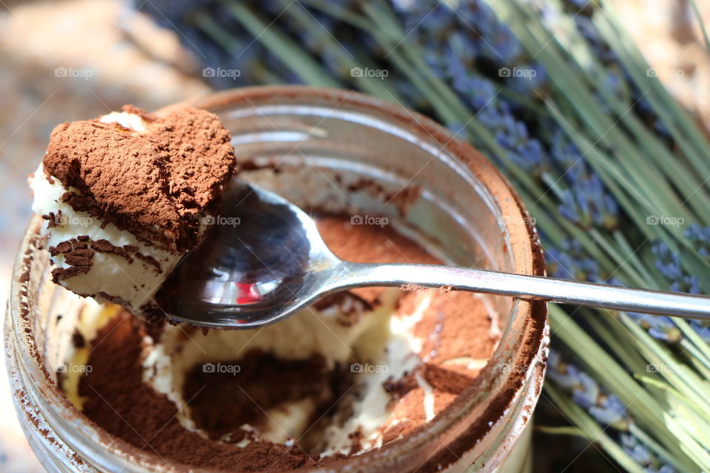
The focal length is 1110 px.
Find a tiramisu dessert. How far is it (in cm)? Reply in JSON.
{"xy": [129, 200], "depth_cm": 15.7}
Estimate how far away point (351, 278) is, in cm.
16.7
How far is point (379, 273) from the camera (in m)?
0.165
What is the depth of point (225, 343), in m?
0.185
